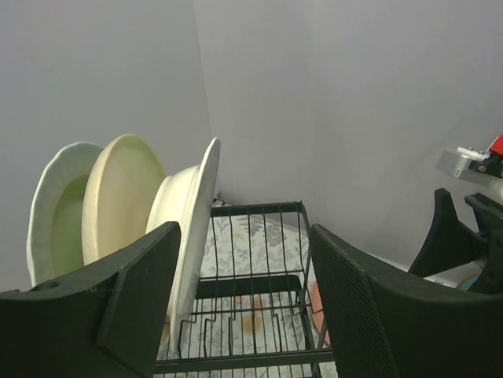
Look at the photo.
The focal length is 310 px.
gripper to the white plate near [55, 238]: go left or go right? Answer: left
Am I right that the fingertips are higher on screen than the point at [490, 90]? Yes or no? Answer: no
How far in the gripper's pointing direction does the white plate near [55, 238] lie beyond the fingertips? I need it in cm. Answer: approx. 4.7 cm
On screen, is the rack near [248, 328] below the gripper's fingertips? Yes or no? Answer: yes
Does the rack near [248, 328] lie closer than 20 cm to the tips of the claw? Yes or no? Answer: no
